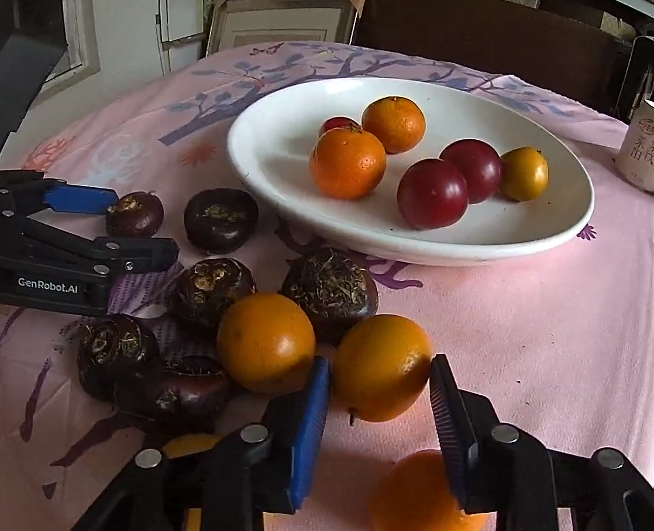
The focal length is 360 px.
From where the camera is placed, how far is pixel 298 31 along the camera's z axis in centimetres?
107.9

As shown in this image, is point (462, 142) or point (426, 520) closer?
point (426, 520)

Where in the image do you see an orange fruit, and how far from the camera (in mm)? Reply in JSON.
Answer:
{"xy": [382, 367], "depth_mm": 110}

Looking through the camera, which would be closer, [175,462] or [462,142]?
[175,462]

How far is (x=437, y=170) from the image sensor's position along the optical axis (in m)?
0.174

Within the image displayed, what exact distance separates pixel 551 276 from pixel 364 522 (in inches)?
6.46

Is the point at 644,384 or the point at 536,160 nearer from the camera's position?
the point at 644,384

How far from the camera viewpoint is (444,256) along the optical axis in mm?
145

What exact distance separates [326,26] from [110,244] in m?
1.193

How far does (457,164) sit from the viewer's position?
0.196m

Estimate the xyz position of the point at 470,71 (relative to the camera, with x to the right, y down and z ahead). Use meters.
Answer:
(0.205, -0.298, 0.458)

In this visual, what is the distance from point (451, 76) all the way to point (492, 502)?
0.508 metres

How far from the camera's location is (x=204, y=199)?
0.196 metres

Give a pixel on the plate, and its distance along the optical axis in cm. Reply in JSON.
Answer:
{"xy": [274, 135], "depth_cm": 26.2}

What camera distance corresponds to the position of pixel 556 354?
0.469 ft

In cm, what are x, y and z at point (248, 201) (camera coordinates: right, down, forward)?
(-4.5, -3.6, 19.9)

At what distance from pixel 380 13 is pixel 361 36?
109 millimetres

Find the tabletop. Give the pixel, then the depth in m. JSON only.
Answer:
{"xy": [642, 345], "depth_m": 0.137}

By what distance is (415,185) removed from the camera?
17.7 cm

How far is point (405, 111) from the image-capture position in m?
0.234
